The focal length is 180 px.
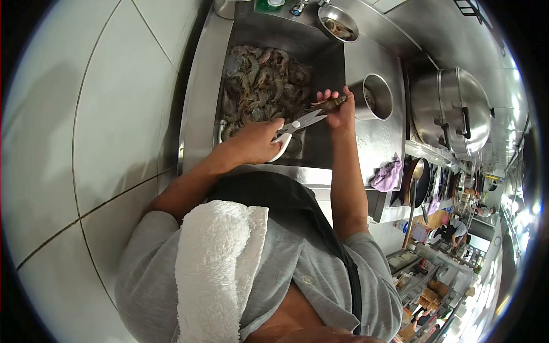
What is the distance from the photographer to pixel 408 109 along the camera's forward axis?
0.58 m

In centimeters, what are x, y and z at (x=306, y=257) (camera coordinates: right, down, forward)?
(4.7, 10.4, 19.3)

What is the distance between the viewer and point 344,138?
14.29 inches

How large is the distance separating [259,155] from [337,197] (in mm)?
197

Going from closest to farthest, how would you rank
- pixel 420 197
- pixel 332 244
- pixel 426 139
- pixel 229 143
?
pixel 332 244
pixel 229 143
pixel 426 139
pixel 420 197

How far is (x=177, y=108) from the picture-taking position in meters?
0.48

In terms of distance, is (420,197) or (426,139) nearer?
(426,139)

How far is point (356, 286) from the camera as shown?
17.0 centimetres

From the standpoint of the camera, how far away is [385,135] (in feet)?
1.92

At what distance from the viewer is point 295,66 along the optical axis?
2.243 ft

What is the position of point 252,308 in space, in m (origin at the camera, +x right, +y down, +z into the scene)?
(-0.014, 0.124, 0.125)

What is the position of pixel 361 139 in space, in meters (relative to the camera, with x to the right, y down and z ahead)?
(0.335, -0.117, 0.551)

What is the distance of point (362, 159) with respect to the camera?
56.4cm

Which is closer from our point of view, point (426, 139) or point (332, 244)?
point (332, 244)

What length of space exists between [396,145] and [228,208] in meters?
0.75

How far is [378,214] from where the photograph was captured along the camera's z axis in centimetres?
76.7

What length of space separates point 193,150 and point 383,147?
2.202 ft

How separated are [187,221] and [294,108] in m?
0.71

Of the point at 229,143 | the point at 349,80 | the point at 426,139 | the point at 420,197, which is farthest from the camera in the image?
the point at 420,197

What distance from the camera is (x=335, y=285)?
165 millimetres

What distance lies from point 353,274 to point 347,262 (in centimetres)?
2.2

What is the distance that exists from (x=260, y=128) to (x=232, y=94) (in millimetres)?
441
